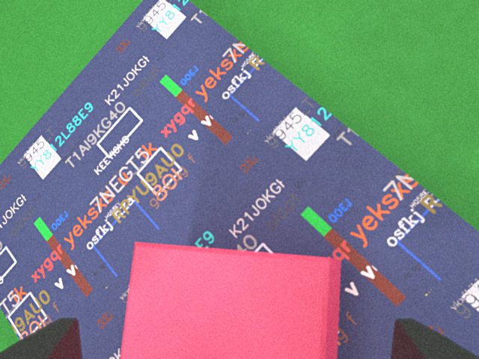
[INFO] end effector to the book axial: 6.7 cm.
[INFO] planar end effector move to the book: Left by 0.8 cm, up by 2.4 cm.
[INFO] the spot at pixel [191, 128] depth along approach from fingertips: 8.0 cm.
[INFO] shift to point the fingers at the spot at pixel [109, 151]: Left by 5.4 cm, up by 3.1 cm.
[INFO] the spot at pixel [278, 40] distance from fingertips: 12.9 cm.
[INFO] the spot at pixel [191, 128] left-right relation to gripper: Left.
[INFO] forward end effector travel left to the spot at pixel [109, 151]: 8.8 cm.
